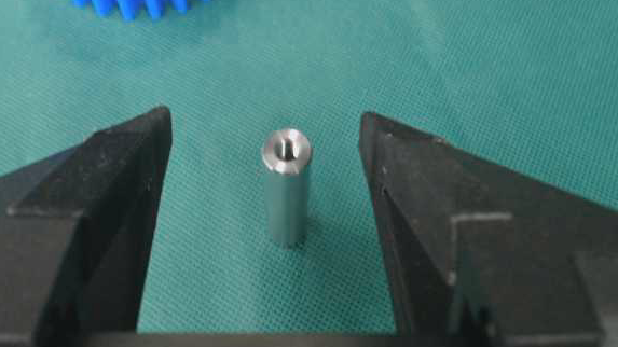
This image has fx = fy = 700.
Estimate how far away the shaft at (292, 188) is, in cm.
15.9
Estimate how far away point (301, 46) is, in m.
0.23
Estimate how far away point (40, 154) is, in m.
0.22
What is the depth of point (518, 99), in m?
0.22
